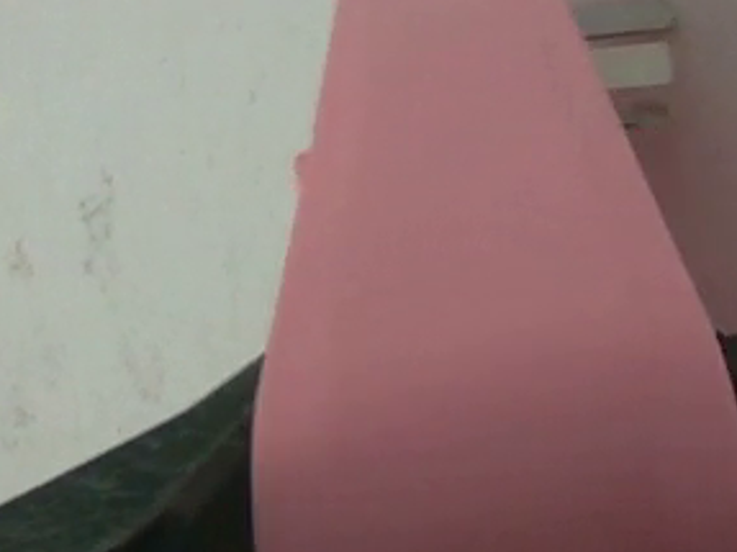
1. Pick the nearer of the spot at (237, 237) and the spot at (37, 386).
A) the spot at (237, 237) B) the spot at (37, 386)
A)
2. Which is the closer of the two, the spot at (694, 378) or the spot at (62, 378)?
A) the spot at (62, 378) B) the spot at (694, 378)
B)
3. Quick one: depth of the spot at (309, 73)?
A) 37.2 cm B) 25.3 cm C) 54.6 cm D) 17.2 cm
B)
